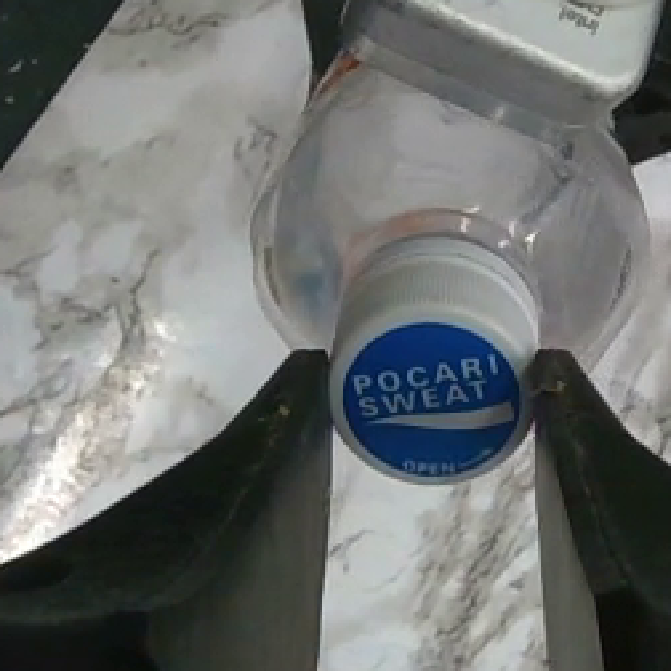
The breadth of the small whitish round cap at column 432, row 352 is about 2.6cm.
